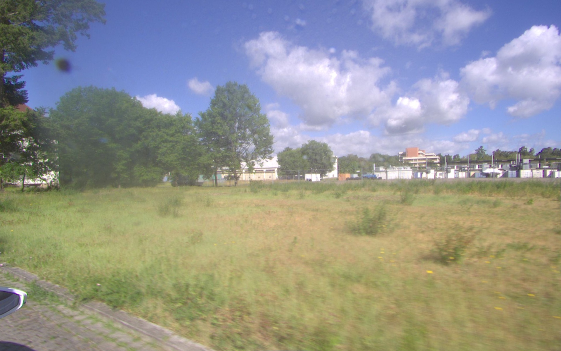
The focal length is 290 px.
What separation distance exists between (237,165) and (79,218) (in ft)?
67.9

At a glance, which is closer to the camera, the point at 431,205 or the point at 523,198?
the point at 431,205

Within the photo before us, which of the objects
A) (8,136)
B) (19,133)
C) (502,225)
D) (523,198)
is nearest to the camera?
(502,225)

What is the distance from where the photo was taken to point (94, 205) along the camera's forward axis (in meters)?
14.4

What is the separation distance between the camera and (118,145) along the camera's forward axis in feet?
115

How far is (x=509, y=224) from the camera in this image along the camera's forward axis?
817 centimetres

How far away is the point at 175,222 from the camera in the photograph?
9260mm

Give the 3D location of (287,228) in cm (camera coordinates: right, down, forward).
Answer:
(20, 131, 818)

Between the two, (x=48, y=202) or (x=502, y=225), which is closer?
(x=502, y=225)

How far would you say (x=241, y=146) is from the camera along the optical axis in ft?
106

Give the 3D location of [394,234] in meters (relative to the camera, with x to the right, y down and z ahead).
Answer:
(2.79, 1.27, 7.08)

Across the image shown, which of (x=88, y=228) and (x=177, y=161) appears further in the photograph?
(x=177, y=161)

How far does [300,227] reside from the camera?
27.4 ft

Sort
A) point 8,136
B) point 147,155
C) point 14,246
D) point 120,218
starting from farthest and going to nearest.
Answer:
point 147,155
point 8,136
point 120,218
point 14,246

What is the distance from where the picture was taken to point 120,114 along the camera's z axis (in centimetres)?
3687

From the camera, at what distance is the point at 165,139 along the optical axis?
3586 cm

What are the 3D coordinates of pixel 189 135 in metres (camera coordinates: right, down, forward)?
(-12.54, -6.03, 39.47)

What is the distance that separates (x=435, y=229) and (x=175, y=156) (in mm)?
32934

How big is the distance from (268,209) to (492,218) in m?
8.00

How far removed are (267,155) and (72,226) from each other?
23.4m

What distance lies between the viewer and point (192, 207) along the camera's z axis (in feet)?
46.4

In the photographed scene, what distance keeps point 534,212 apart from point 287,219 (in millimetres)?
8891

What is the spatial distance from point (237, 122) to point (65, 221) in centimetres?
2211
